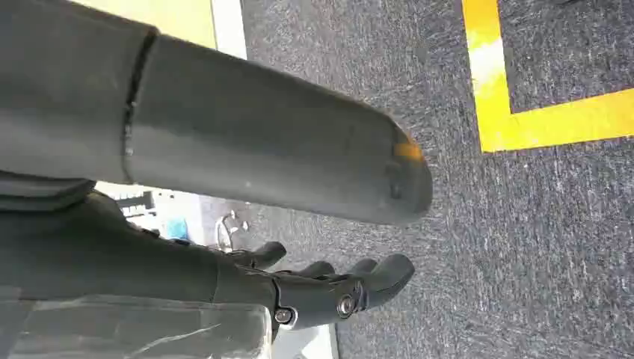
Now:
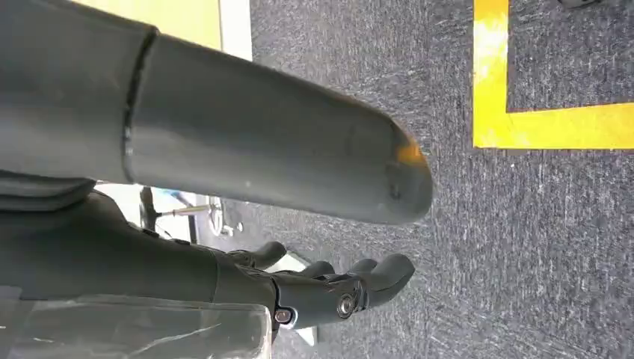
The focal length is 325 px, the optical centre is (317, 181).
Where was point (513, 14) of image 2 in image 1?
[504, 18]
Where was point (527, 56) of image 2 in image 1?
[524, 56]
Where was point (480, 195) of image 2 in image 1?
[496, 201]
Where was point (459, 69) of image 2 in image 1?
[457, 77]
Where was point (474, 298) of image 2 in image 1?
[505, 311]
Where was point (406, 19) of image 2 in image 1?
[398, 38]
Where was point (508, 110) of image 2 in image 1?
[513, 111]
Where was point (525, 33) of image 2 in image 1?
[518, 34]
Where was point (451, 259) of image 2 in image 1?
[474, 271]
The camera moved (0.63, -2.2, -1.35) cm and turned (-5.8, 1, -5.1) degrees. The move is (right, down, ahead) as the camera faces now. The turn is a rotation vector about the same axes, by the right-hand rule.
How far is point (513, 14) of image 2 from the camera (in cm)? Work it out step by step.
In image 1: (504, 18)
Lens distortion: small
With the camera's turn undone = (504, 18) rotated by (5.8, -1, 5.1) degrees = (522, -5)
Disparity in y = -5 − 14 = -19 px
Pixels from centre = -5 − 181 = -186 px
Depth = (focal length × move down − pixels from centre × move ahead) / disparity = (325 × (-2.2) − (-186) × (-1.35)) / (-19) = (-715 − 251.1) / (-19) = -966.1 / (-19) = 50.8 cm
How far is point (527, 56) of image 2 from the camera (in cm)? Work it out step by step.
In image 1: (524, 56)
Lens distortion: small
With the camera's turn undone = (524, 56) rotated by (5.8, -1, 5.1) degrees = (537, 38)
Disparity in y = 38 − 56 = -18 px
Pixels from centre = 38 − 181 = -143 px
Depth = (focal length × move down − pixels from centre × move ahead) / disparity = (325 × (-2.2) − (-143) × (-1.35)) / (-18) = (-715 − 193.05) / (-18) = -908.05 / (-18) = 50.4 cm
